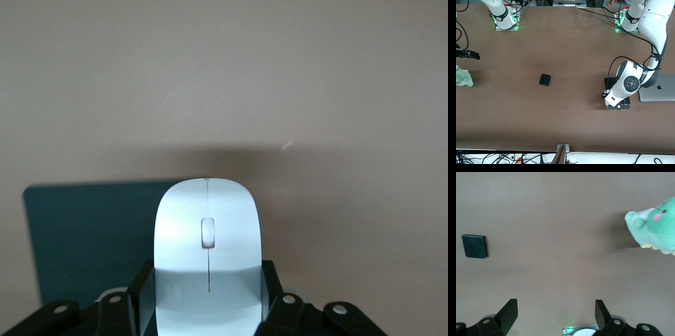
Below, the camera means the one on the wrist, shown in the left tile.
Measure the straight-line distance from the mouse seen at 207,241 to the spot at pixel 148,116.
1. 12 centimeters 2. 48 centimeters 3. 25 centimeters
1
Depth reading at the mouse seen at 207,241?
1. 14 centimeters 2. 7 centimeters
1
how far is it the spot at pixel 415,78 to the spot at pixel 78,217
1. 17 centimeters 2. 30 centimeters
2
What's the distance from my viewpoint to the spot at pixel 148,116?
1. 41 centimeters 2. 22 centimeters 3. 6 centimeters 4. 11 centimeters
2
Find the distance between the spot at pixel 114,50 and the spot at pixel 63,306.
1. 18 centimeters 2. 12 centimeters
1
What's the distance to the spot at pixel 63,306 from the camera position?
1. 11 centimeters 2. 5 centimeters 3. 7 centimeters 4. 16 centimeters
1
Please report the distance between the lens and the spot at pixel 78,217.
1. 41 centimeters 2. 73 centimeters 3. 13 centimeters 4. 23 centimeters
4
